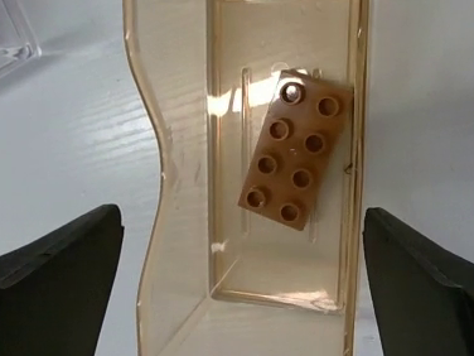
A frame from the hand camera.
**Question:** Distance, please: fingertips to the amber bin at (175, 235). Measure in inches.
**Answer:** 4.2 in.

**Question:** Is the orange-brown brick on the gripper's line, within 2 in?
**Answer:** Yep.

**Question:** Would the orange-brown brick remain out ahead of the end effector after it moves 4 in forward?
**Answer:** Nope.

